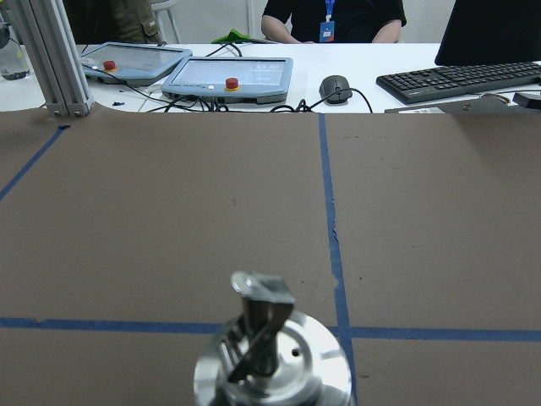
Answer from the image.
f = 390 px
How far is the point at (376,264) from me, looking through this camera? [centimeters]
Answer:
38.2 cm
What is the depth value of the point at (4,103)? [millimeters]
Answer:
929 mm
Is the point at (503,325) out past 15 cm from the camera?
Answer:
yes
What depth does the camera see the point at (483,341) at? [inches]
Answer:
12.5 in
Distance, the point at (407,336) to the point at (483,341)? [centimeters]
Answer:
6.1 cm
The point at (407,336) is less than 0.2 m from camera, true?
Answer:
no
